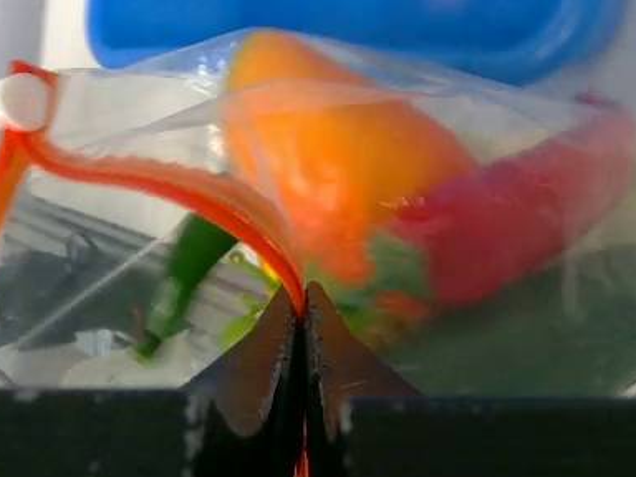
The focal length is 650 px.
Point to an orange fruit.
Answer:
[330, 153]

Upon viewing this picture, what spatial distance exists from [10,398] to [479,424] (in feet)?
0.08

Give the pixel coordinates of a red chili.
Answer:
(529, 202)

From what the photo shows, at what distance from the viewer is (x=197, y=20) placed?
0.53 meters

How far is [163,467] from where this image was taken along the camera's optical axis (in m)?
0.03

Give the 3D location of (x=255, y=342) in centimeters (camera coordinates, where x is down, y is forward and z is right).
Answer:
(1.6, 9.9, -1.0)

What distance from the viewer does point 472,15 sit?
0.41 metres

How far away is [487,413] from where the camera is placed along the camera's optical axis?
0.03 metres

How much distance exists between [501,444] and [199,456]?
16 mm

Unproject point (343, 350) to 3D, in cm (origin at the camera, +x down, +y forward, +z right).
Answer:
(1.7, 9.6, 0.3)

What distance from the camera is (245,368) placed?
0.285 feet

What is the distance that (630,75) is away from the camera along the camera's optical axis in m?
0.36

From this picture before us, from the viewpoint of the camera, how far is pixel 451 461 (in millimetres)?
33

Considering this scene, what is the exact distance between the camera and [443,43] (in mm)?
428
